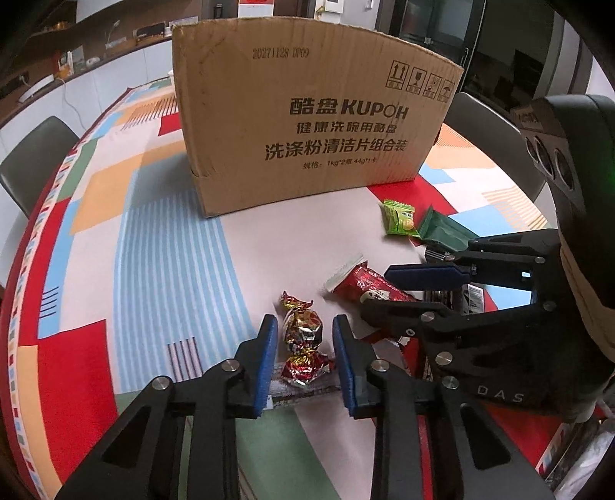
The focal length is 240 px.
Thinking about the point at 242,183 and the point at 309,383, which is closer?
the point at 309,383

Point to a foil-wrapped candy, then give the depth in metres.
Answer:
[304, 339], 0.113 metres

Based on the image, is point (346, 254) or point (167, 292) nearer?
point (167, 292)

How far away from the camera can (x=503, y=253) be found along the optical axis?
111 mm

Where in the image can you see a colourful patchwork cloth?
(96, 215)

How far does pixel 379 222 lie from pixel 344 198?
0.133 feet

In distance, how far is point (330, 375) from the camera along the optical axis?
0.11m

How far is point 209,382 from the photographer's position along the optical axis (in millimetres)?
68

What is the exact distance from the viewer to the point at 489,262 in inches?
4.25

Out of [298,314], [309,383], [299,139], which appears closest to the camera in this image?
[309,383]

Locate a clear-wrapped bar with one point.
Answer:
(300, 390)

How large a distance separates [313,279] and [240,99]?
0.12 meters

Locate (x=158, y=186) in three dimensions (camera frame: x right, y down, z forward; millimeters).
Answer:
(-152, -78, 204)

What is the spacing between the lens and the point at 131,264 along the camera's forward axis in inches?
5.90

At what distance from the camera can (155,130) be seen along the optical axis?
0.944 ft

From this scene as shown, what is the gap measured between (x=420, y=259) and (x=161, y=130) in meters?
0.40

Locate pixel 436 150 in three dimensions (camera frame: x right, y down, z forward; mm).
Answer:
(225, -190, 325)

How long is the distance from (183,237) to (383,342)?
0.17 metres

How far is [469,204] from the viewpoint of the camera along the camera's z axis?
9.55 inches

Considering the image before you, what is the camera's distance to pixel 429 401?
0.203 ft
